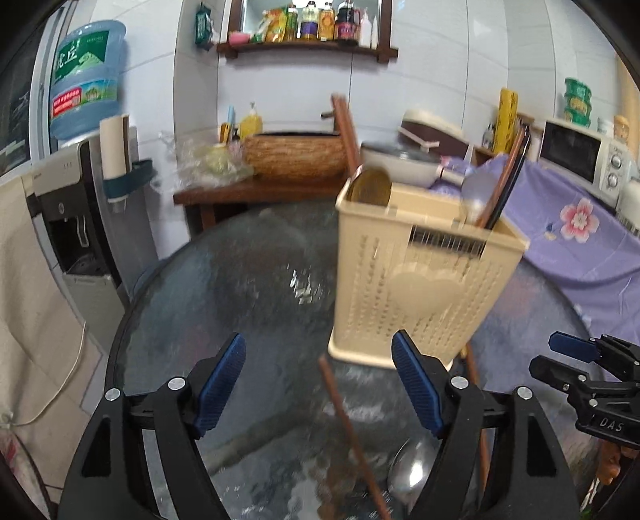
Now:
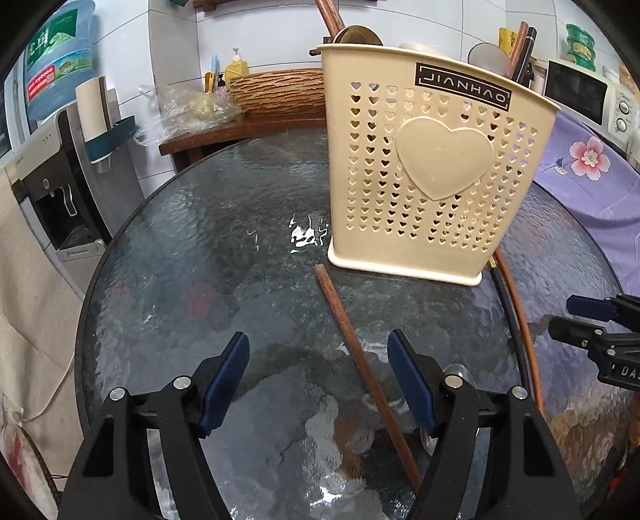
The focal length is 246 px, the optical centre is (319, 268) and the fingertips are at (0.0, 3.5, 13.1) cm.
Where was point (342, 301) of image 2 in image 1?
[338, 386]
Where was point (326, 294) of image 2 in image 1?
[326, 381]
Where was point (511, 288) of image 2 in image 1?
[475, 378]
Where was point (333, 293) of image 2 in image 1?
[332, 380]
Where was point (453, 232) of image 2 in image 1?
[428, 336]
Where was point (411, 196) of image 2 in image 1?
[397, 313]
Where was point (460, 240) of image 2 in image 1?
[434, 341]
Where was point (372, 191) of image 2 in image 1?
[367, 309]
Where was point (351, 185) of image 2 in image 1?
[352, 305]
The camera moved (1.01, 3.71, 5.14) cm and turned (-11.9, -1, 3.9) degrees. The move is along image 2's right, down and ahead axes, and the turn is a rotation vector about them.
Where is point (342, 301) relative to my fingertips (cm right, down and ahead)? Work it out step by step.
Match in image 1: (338, 386)
Lens distortion: too large to triangulate
Depth ≈ 17.4 cm
Right of the camera = (x − centre x) × depth / focal length = (342 − 319) × 17.4 / 246 = 1.6 cm
Down from the camera = (y − centre y) × depth / focal length = (301 − 268) × 17.4 / 246 = 2.3 cm
Offset = (right, down, depth) − fingertips = (1.6, 2.3, 17.4) − (0.0, 3.5, 13.1) = (1.6, -1.2, 4.3) cm
Between the fingers? no
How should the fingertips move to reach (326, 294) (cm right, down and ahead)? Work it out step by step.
Match in image 1: (326, 381)
Lens distortion: too large to triangulate
Depth ≈ 17.2 cm
Right of the camera = (x − centre x) × depth / focal length = (326 − 319) × 17.2 / 246 = 0.5 cm
Down from the camera = (y − centre y) × depth / focal length = (294 − 268) × 17.2 / 246 = 1.8 cm
Offset = (right, down, depth) − fingertips = (0.5, 1.8, 17.2) − (0.0, 3.5, 13.1) = (0.5, -1.7, 4.1) cm
Between the fingers? no
